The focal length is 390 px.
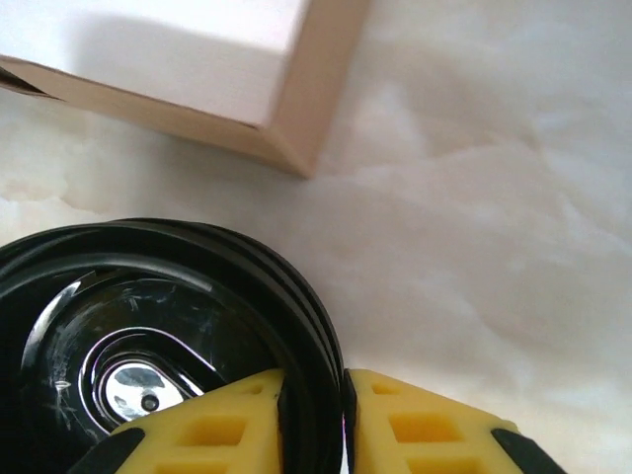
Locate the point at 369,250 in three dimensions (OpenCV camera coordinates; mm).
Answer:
(17, 3, 121)

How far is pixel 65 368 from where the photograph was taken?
0.285ft

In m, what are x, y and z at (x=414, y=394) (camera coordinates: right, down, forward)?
(0.019, 0.030, 0.076)

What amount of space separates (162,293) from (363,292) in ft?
0.199

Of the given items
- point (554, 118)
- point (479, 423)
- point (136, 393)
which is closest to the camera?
point (479, 423)

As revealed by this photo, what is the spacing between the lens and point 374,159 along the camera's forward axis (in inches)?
4.73

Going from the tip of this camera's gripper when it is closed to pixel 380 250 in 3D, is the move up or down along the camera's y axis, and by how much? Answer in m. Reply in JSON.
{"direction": "up", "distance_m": 0.032}

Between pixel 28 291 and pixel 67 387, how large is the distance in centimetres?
2.5

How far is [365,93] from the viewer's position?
0.120 m

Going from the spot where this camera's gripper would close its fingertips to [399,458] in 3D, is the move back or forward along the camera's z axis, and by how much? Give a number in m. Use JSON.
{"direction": "back", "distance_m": 0.037}

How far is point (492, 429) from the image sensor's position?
6.3cm

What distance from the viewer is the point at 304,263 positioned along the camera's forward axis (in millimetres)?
123

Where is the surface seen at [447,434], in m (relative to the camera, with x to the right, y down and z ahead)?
(0.023, 0.034, 0.068)

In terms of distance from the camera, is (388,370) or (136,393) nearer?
(136,393)

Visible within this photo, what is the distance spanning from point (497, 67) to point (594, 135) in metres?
0.035

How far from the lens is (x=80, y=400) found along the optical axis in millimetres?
88

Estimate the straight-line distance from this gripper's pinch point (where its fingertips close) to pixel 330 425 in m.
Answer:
0.012

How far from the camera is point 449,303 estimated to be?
0.387ft

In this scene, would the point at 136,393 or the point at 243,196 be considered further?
the point at 243,196

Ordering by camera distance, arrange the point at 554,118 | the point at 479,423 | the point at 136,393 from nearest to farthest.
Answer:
the point at 479,423 → the point at 136,393 → the point at 554,118

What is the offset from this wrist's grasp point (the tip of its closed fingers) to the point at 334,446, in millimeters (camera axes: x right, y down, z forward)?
(3, 9, -10)

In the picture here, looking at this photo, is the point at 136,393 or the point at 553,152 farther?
the point at 553,152

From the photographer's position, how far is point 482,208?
0.382ft

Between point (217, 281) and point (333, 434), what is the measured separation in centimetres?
4.1

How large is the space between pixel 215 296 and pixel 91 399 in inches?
1.74

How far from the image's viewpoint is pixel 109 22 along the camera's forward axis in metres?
0.099

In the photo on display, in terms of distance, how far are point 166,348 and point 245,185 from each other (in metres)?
0.058
